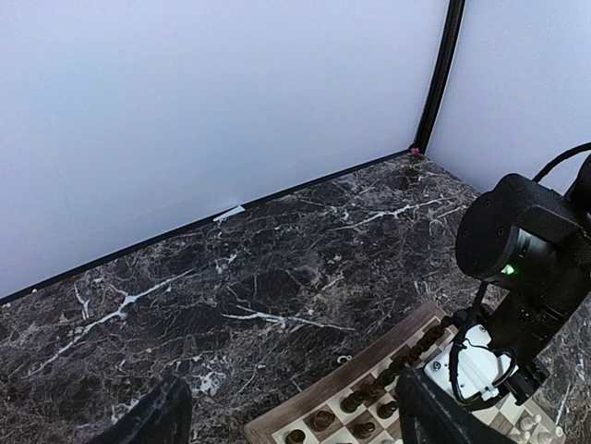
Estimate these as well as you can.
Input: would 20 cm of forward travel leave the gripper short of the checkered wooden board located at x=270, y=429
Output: No.
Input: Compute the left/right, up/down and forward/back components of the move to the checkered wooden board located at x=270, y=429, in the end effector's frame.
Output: Move the gripper 20 mm to the left, 198 mm down and 94 mm forward.
